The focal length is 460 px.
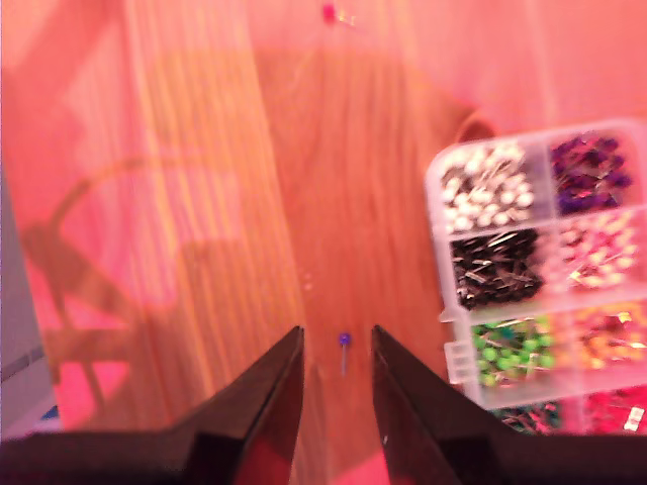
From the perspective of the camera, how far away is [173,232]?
0.15m

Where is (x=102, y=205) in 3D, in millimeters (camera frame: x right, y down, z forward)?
(-73, -13, 147)

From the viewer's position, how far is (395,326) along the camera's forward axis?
150 mm

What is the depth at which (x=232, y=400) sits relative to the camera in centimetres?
8.9

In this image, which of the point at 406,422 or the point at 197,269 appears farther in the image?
the point at 197,269

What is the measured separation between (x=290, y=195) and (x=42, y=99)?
8.4 cm

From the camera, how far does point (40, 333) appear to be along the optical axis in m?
0.15

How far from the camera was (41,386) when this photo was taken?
15.0 cm

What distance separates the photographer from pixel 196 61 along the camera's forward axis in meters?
0.15

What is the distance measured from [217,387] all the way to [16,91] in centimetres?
11.5

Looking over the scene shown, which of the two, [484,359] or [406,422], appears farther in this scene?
[484,359]

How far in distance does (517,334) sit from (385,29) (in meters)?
0.10

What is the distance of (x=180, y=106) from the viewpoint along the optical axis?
146 millimetres

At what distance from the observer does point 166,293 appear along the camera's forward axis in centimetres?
14.9

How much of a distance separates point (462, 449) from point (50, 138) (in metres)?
0.15

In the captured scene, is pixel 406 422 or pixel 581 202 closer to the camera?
pixel 406 422

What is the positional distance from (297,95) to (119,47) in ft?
0.19

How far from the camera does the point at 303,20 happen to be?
0.15 meters

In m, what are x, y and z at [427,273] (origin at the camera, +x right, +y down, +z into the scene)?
(0.032, 0.009, 0.149)

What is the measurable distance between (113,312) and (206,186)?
0.05 metres

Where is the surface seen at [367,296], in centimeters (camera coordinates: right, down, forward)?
(1.2, 1.7, 14.9)
